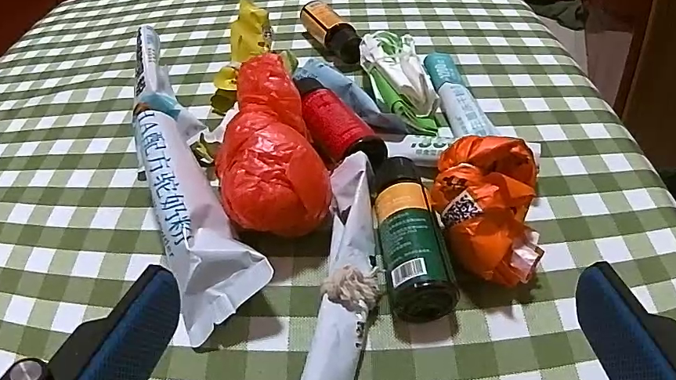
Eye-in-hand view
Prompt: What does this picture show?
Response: A cluster of bottles, crumpled plastic bags and wrappers lies on a checked cloth, with gripper fingers at the lower edges.

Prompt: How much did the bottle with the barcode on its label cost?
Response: I can't tell its price from the photo.

Prompt: Please work out how wide the green bottle at (414, 247) is. I need it in cm.
Response: 2.4 cm

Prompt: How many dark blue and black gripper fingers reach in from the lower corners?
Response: Two fingers

